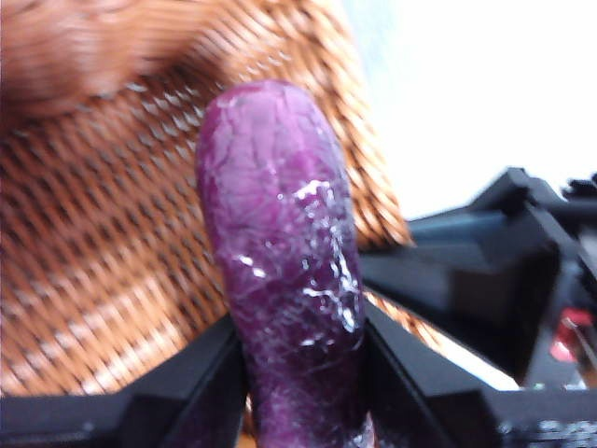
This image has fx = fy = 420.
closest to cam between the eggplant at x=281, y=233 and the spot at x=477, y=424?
The spot at x=477, y=424 is nearer the lens.

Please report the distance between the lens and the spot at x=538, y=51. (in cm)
The depth is 49.8 cm.

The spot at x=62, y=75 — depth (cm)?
Roughly 15.8 cm.

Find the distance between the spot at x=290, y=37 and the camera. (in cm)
The depth is 17.8 cm.

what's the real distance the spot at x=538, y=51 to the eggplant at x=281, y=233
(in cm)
approx 53.8 cm

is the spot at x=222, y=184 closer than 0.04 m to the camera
No

